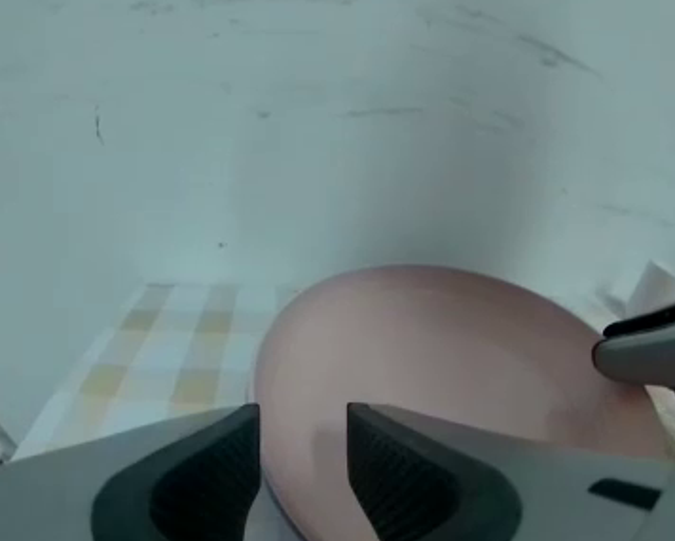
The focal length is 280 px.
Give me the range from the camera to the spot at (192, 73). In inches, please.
I'd say 7.6in.

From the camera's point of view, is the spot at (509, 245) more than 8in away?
Yes.

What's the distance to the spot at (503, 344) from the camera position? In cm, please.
The camera is 18.5cm from the spot at (503, 344).

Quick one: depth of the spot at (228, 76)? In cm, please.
Around 20.2cm.

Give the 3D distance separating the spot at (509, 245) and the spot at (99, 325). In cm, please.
approx 50.6cm

